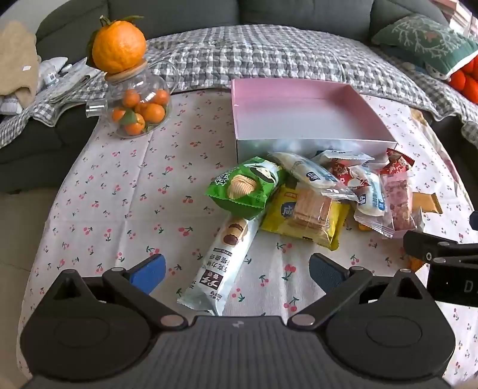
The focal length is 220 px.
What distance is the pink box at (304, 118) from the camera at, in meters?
0.360 m
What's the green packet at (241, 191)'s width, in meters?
0.048 m
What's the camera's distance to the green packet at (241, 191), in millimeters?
198 mm
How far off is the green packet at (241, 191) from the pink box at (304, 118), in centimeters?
24.3 cm
